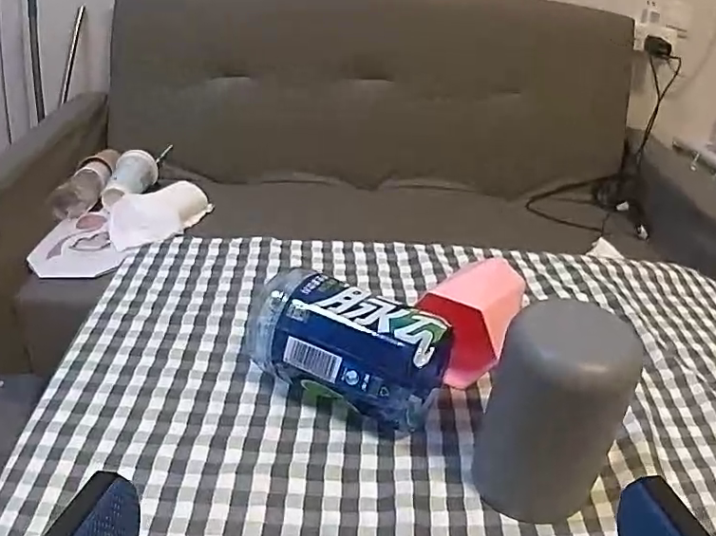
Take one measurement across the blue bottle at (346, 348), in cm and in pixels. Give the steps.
Actual span ≈ 6.4 cm
Endpoints: (328, 396), (368, 292)
Span in the image = √((368 - 328)² + (396 - 292)²) = 111 px
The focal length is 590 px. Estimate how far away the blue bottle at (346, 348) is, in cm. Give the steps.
Depth = focal length · actual span / span in the image = 590 · 6.4 / 111 = 34.0 cm
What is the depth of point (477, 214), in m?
1.15
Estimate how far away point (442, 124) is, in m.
1.20
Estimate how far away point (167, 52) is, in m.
1.11
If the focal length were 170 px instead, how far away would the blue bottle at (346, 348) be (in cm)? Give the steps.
Depth = focal length · actual span / span in the image = 170 · 6.4 / 111 = 9.8 cm
